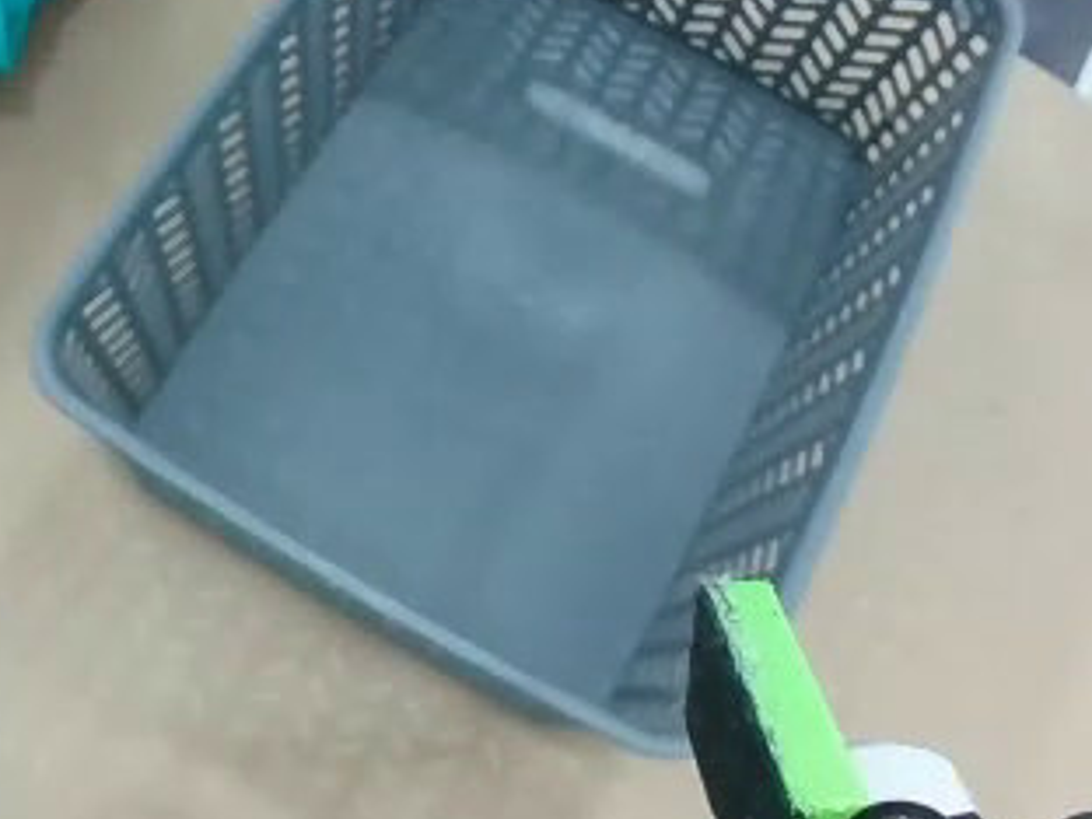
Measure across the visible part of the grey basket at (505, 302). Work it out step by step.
Physical size ≈ 22.0 cm
Edge pixels: (247, 45), (876, 405)
Size in the image = √((876 − 247)² + (405 − 45)²) = 725 px
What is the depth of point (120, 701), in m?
0.431
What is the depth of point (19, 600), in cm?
44.0
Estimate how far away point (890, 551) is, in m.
0.473
